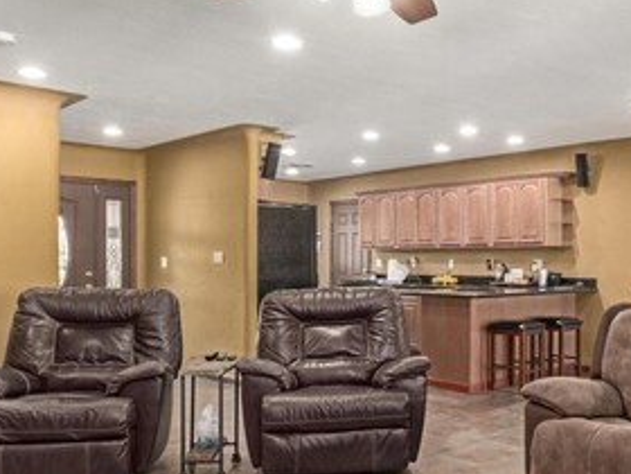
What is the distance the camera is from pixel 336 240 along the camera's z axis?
38.4 feet

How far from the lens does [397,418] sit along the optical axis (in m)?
4.00

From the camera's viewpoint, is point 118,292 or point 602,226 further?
point 602,226

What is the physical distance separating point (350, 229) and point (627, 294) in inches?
202

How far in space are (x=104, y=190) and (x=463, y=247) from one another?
4448 mm

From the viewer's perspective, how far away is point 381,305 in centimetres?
470

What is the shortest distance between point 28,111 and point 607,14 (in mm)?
4521

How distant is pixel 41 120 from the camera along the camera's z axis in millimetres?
6126

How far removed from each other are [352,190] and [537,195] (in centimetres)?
379

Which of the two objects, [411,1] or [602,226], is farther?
[602,226]

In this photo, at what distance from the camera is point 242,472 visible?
4270 millimetres

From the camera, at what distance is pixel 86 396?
4248 mm

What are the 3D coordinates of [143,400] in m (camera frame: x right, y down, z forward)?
(-0.93, 0.92, 4.11)

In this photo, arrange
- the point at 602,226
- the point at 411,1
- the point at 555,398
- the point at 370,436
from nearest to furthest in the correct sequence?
the point at 411,1 < the point at 555,398 < the point at 370,436 < the point at 602,226

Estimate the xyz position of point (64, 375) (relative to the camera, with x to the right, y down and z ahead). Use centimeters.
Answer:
(-147, 84, 453)

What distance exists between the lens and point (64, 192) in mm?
8378

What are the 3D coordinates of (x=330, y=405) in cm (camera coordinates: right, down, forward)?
(10, 95, 396)

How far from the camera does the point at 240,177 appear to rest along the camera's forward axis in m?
7.33

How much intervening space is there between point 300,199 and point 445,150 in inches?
155

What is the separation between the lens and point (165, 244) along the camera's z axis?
8.52 meters

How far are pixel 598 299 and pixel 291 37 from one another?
5.00 metres

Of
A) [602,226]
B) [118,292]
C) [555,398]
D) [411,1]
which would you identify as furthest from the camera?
[602,226]
